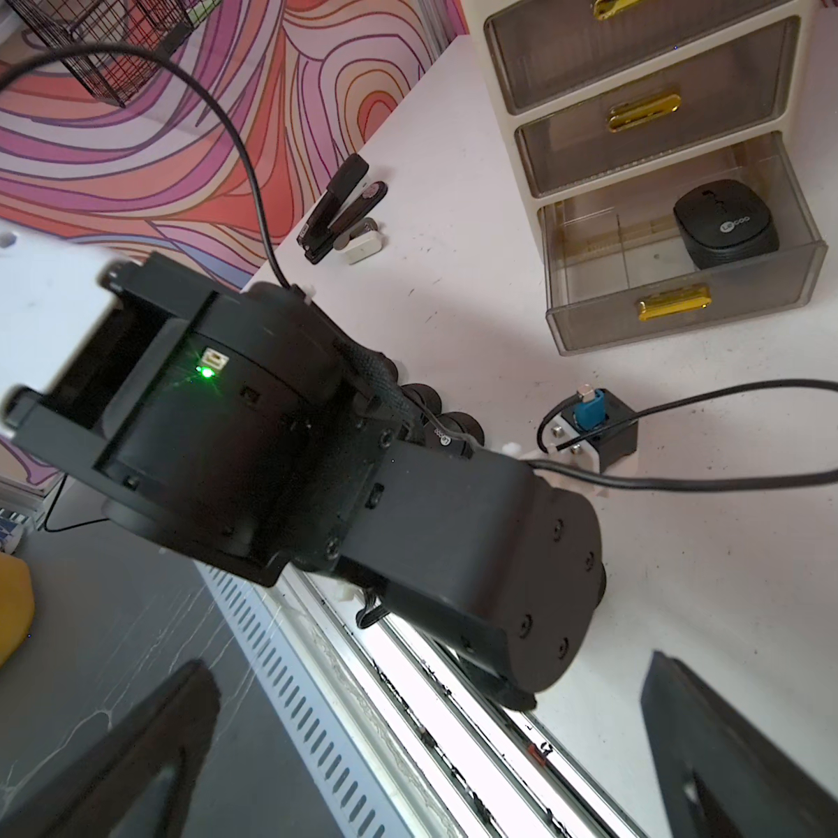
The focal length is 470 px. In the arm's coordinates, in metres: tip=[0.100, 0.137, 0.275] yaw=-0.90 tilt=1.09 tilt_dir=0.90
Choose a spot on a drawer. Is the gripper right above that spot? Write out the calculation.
Drawer: pixel (721, 91)
Going straight down, the gripper lands at: (602, 729)
Offset right in the picture ≈ 0.167 m
Offset up in the picture ≈ 0.379 m
Picture right, in the arm's axes = (cos(yaw), sin(yaw)) = (cos(-0.90), sin(-0.90)) = (0.622, -0.783)
Picture up, in the arm's axes = (-sin(yaw), cos(yaw)) = (0.783, 0.622)
Move = offset right × picture right + offset up × picture up = 0.167 × (0.622, -0.783) + 0.379 × (0.783, 0.622) = (0.401, 0.105) m
Goal = tip + move = (0.100, 0.137) + (0.401, 0.105) = (0.501, 0.242) m
Length of the move = √(0.401² + 0.105²) = 0.415 m
Lined up (within 0.02 m)? 0.415 ≥ 0.02, so no
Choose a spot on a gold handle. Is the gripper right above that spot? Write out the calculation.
Gold handle: pixel (642, 112)
Going straight down, the gripper lands at: (602, 729)
Offset right in the picture ≈ 0.112 m
Offset up in the picture ≈ 0.377 m
Picture right, in the arm's axes = (cos(yaw), sin(yaw)) = (cos(-0.90), sin(-0.90)) = (0.622, -0.783)
Picture up, in the arm's axes = (-sin(yaw), cos(yaw)) = (0.783, 0.622)
Move = offset right × picture right + offset up × picture up = 0.112 × (0.622, -0.783) + 0.377 × (0.783, 0.622) = (0.365, 0.147) m
Goal = tip + move = (0.100, 0.137) + (0.365, 0.147) = (0.465, 0.284) m
Length of the move = √(0.365² + 0.147²) = 0.393 m
Lined up (within 0.02 m)? 0.393 ≥ 0.02, so no
